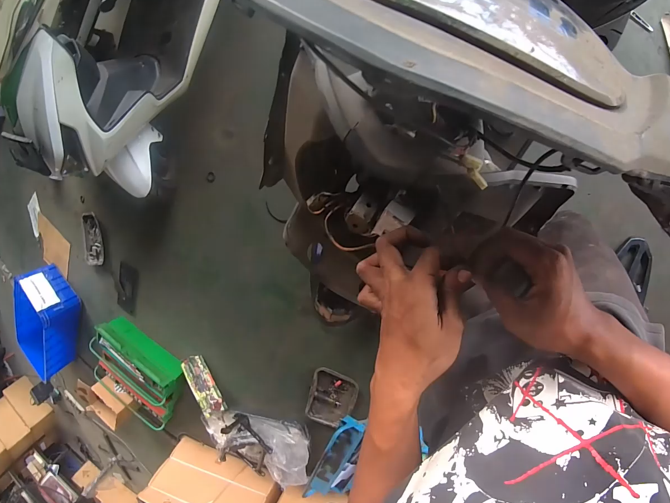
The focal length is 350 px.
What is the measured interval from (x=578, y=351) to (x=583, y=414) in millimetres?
58

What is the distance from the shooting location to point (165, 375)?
4.606 ft

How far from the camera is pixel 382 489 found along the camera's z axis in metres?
0.292

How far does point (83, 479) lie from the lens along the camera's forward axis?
1855mm

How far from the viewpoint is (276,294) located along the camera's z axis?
54.31 inches

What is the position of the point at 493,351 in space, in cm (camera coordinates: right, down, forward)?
(19.2, 12.0, 37.6)

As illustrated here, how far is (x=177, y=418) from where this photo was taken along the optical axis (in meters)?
1.629

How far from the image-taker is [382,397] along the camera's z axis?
289 millimetres

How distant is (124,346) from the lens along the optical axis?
1451 mm

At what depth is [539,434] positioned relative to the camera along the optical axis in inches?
7.75

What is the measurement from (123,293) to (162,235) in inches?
18.37

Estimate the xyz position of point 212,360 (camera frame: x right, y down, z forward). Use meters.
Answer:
(-0.584, 0.486, 1.482)

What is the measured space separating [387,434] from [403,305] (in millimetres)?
124

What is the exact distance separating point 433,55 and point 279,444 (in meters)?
1.558

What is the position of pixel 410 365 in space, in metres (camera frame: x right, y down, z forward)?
(0.062, 0.095, 0.274)

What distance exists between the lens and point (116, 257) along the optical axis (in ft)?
5.235

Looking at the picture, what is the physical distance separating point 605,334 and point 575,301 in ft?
0.147
